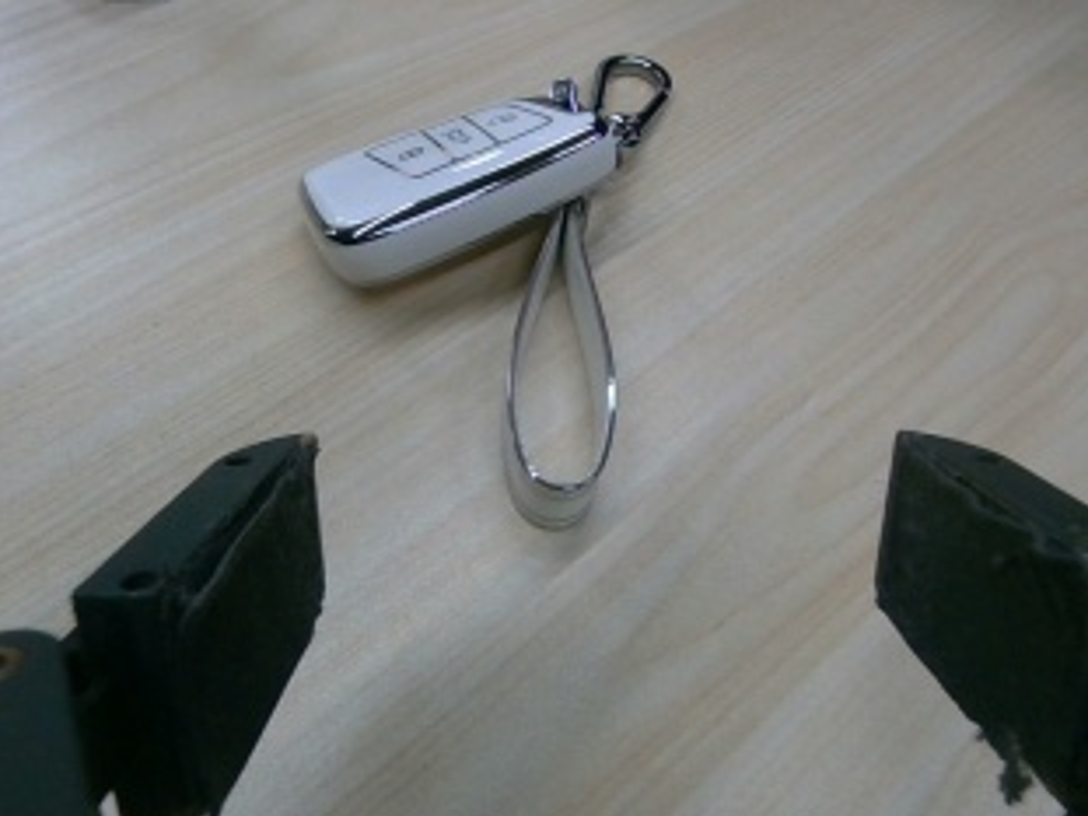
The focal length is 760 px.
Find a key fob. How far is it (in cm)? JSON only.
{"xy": [442, 183], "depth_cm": 15.7}
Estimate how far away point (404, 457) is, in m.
0.150
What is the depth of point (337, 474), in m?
0.147
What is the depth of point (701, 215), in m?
0.194
